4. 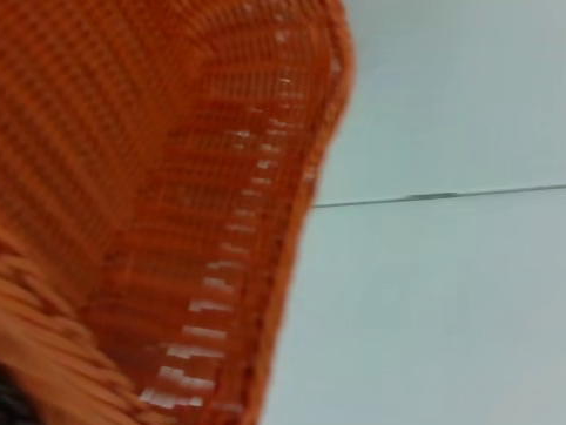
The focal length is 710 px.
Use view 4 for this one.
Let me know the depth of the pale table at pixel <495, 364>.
20.7 inches
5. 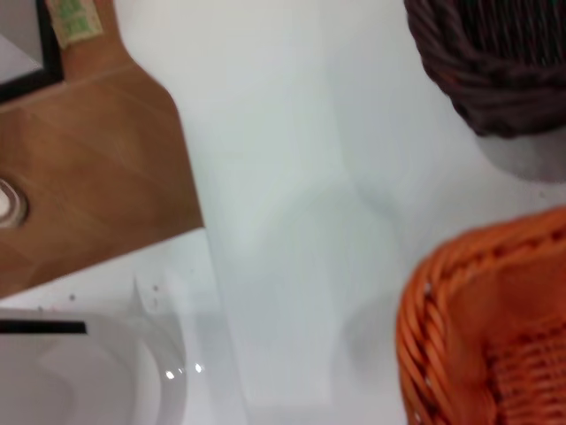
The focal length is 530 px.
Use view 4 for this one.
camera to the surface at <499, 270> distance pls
22.2 inches
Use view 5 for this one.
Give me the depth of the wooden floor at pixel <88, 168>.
45.7 inches
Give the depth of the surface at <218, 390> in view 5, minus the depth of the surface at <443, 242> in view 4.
6.7 inches
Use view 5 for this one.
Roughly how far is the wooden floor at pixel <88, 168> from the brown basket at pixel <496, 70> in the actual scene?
43.6 inches
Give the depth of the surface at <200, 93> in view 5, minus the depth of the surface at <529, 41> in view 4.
-14.7 inches
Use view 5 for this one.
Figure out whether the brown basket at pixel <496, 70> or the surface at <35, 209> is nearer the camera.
The brown basket at pixel <496, 70>
